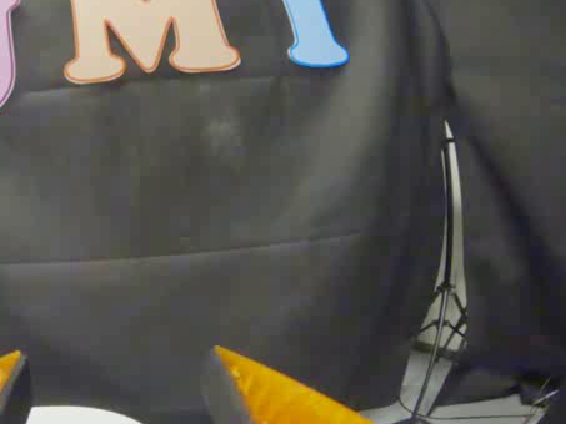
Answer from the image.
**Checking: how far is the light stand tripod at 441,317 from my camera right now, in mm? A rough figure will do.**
~1200 millimetres

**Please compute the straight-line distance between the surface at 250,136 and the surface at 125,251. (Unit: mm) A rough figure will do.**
~382 millimetres

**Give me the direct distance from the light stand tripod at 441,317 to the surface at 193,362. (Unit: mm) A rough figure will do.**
~795 millimetres

